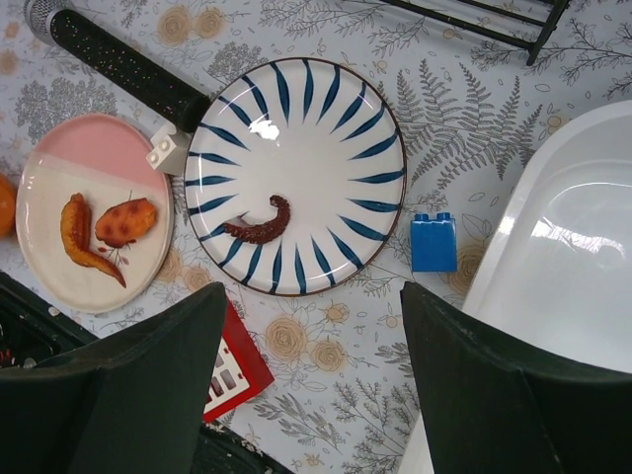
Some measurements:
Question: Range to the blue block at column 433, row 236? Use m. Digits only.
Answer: 0.279

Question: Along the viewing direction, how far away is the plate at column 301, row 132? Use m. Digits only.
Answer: 0.338

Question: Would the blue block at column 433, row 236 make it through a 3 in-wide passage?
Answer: yes

